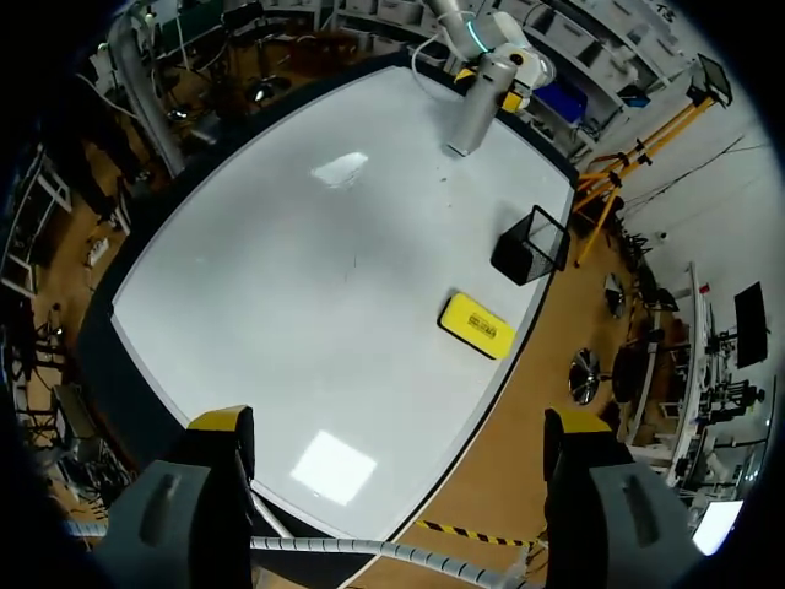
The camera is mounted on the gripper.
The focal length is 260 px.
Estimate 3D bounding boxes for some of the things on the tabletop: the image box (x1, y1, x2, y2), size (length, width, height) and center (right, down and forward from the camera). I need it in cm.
- black mesh pen holder: [491, 205, 570, 286]; [9.5, 9.2, 9.6]; [21.4, -7.5, 35.8] cm

